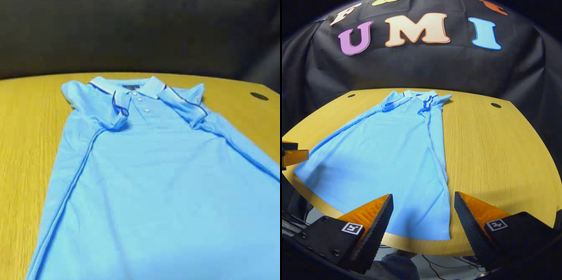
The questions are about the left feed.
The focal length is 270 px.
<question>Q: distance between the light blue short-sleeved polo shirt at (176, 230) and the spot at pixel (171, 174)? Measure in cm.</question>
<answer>8.9 cm</answer>
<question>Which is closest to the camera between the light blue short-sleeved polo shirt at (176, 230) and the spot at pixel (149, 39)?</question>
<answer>The light blue short-sleeved polo shirt at (176, 230)</answer>
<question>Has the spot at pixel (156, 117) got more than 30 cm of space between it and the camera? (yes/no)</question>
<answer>Yes</answer>
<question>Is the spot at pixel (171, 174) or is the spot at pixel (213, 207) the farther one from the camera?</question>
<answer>The spot at pixel (171, 174)</answer>
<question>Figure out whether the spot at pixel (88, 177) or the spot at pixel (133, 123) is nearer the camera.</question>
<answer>The spot at pixel (88, 177)</answer>
